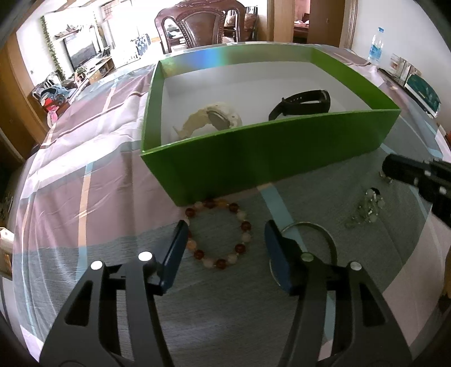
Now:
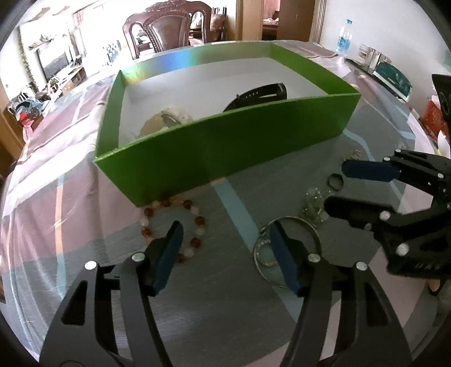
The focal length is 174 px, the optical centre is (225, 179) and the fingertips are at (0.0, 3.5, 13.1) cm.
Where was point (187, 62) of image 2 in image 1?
[228, 59]
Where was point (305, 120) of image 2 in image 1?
[349, 133]
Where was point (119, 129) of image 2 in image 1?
[161, 123]
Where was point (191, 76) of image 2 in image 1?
[231, 74]
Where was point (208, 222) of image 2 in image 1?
[254, 228]
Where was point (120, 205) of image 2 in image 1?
[157, 202]
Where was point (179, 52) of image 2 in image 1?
[218, 49]
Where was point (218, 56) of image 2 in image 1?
[257, 56]
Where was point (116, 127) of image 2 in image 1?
[158, 121]
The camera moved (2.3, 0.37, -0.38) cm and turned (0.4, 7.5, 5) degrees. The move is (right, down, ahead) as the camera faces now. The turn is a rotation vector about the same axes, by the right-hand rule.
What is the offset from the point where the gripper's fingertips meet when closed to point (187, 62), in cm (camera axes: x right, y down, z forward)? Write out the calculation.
Match in image 1: (228, 59)
Lens distortion: too large to triangulate
Estimated depth ≈ 22.9 cm
Right of the camera ≈ -6.2 cm
Down from the camera ≈ -18.8 cm
From the fingertips = (right, down, depth) - fingertips = (-6.2, -18.8, 22.9) - (0.0, 3.5, 13.1) = (-6.2, -22.3, 9.8) cm
Between the fingers? no
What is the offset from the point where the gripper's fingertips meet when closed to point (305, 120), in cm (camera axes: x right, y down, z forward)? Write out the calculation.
Match in image 1: (349, 133)
Lens distortion: too large to triangulate
Estimated depth ≈ 14.3 cm
Right of the camera ≈ 7.4 cm
Down from the camera ≈ -5.5 cm
From the fingertips = (right, down, depth) - fingertips = (7.4, -5.5, 14.3) - (0.0, 3.5, 13.1) = (7.4, -9.0, 1.2) cm
Between the fingers? no
